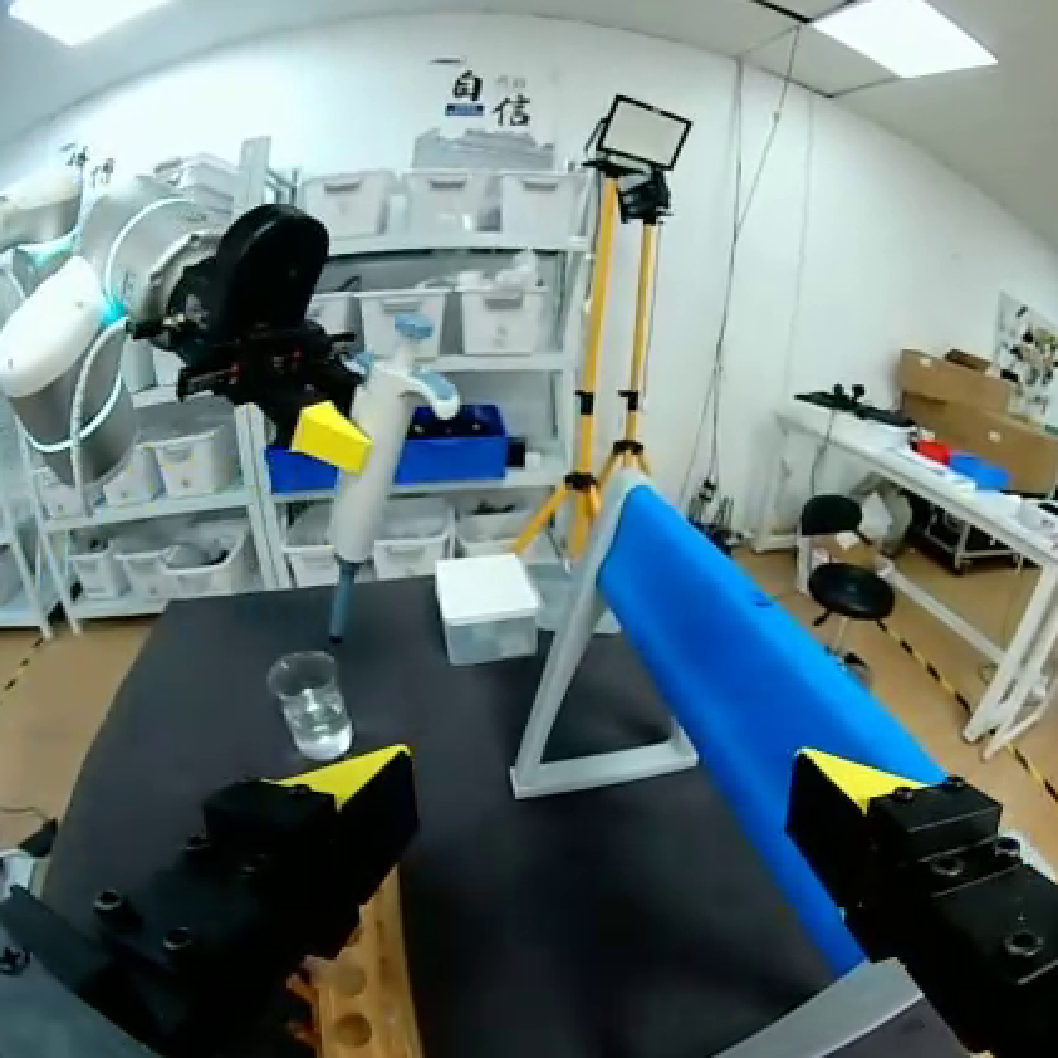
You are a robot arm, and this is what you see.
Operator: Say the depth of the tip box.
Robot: 0.560 metres.
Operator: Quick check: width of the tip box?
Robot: 0.108 metres.
